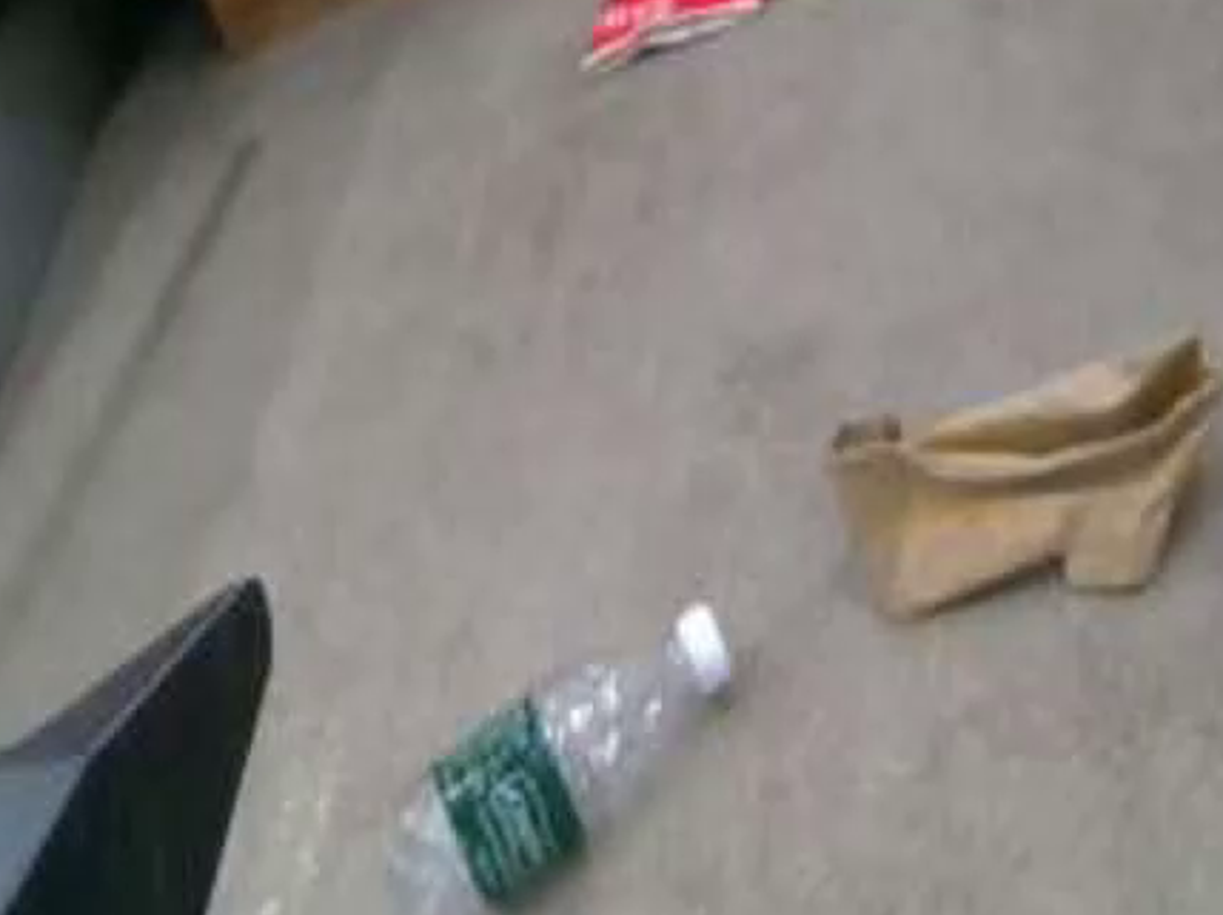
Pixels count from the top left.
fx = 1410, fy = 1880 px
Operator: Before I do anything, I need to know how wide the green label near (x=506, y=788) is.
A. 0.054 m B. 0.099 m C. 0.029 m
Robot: A. 0.054 m
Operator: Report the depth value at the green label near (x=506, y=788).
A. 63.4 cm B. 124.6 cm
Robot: A. 63.4 cm
